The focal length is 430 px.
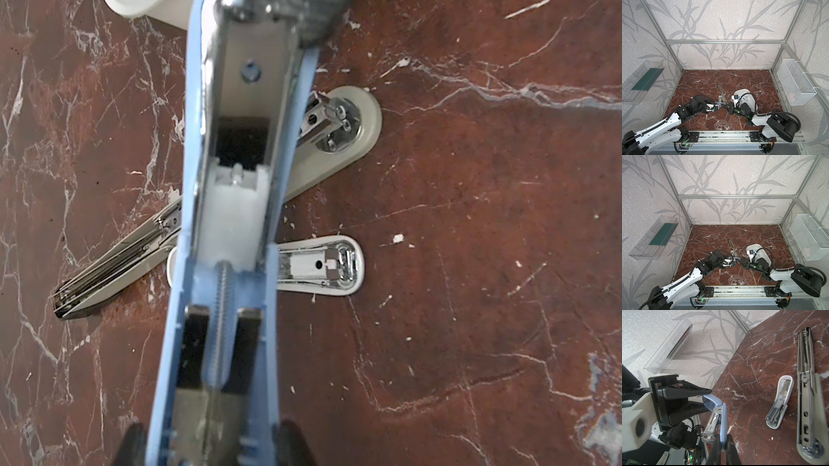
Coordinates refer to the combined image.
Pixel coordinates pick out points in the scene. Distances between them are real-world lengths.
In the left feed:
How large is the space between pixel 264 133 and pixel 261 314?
3.7 cm

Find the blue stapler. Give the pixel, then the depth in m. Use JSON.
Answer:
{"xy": [229, 229], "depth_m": 0.094}

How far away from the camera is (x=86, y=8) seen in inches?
14.50

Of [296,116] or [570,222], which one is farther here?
[570,222]

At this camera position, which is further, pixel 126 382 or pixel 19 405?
pixel 19 405

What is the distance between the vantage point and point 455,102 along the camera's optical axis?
0.214 metres

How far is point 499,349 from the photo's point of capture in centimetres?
20.5

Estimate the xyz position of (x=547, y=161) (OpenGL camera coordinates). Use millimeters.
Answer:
(91, 28, -197)

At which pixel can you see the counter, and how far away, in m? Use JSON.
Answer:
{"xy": [538, 283], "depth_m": 0.199}

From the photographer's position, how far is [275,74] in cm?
8.7

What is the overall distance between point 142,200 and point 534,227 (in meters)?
0.249

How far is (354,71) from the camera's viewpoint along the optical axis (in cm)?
23.7

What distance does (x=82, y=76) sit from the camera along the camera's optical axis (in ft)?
1.204

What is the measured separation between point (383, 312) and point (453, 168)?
7.2 centimetres

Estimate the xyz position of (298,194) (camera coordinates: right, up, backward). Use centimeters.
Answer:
(-0.9, 2.1, -25.1)

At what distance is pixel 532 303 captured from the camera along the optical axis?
0.200 meters

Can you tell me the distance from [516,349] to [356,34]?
0.158 m

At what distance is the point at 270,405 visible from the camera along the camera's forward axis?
9.5 centimetres

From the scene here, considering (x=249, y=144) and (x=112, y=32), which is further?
(x=112, y=32)
